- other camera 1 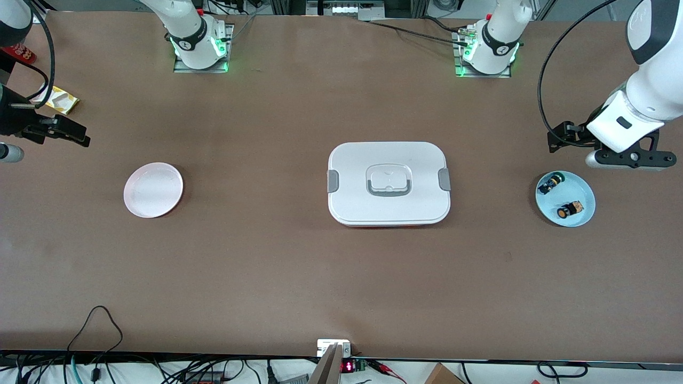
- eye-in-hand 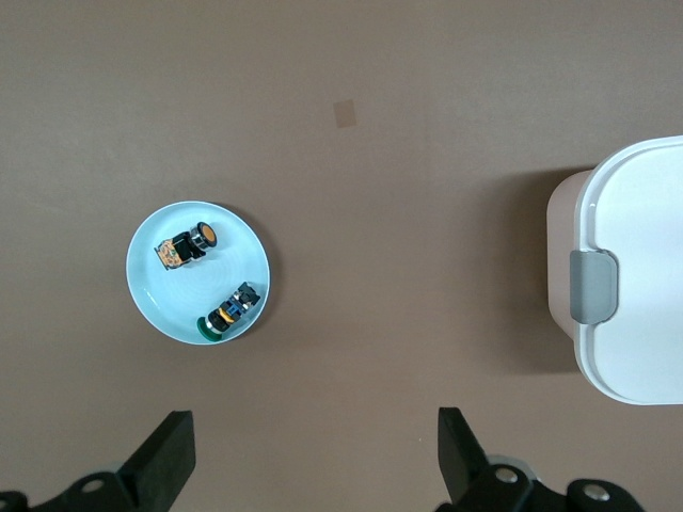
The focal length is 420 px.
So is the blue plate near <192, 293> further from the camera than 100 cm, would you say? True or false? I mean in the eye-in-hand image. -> False.
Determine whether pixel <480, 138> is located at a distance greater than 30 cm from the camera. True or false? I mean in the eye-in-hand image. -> True.
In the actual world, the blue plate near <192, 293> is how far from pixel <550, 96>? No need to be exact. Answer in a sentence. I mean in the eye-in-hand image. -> Measured point to point, the blue plate near <192, 293> and pixel <550, 96> are 50 cm apart.
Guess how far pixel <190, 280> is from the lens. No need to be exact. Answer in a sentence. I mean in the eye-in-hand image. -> Seen from the camera, pixel <190, 280> lies at a depth of 54 cm.
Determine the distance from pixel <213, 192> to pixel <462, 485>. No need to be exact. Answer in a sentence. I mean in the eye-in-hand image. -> Measured point to point, pixel <213, 192> and pixel <462, 485> are 48 cm apart.
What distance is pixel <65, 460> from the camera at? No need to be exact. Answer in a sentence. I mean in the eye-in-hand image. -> From the lens, pixel <65, 460> is about 61 cm away.
